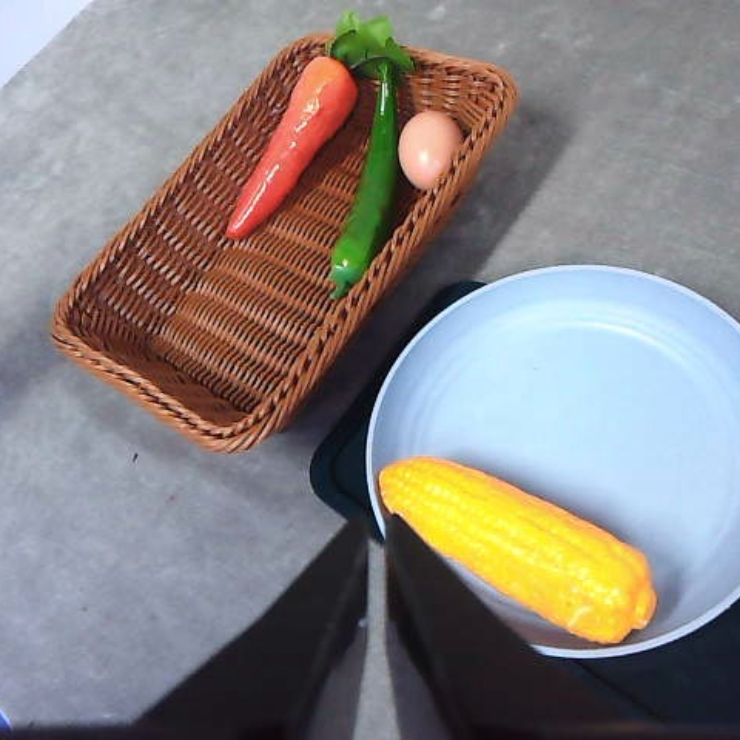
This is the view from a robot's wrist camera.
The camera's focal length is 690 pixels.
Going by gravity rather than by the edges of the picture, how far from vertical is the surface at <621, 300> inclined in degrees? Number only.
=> 41
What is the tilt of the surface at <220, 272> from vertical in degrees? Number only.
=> 89
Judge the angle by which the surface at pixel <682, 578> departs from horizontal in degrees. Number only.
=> 34
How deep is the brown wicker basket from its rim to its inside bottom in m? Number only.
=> 0.051
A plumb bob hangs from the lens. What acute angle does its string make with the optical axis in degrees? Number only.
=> 35
